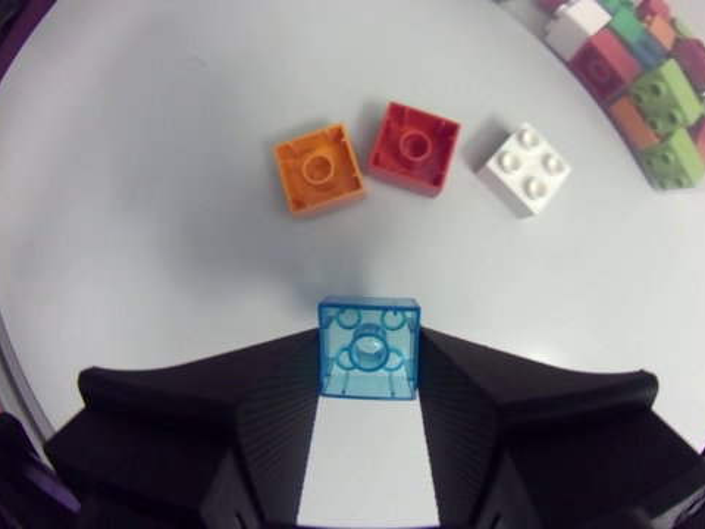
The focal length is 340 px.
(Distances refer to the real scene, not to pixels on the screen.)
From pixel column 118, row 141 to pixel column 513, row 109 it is 9.3 inches.
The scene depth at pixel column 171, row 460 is 1.4 inches.
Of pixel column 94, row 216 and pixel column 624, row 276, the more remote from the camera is pixel column 94, row 216.
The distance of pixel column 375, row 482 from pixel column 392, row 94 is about 8.0 inches.
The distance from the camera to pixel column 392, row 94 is 5.9 inches.
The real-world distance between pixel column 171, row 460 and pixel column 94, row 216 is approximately 7.9 inches.
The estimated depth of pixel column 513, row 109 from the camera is 5.7 inches.
